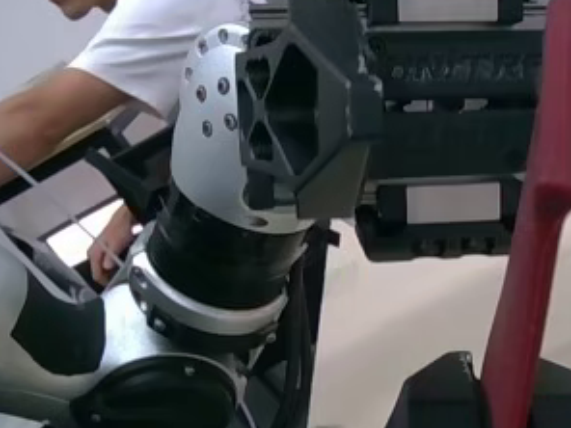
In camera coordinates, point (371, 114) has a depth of 10.4 centimeters.
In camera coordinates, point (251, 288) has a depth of 29.6 centimeters.
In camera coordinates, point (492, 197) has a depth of 14.4 centimeters.
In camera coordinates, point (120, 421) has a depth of 31.7 centimeters.
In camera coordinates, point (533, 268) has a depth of 6.4 centimeters.
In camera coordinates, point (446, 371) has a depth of 7.8 centimeters.
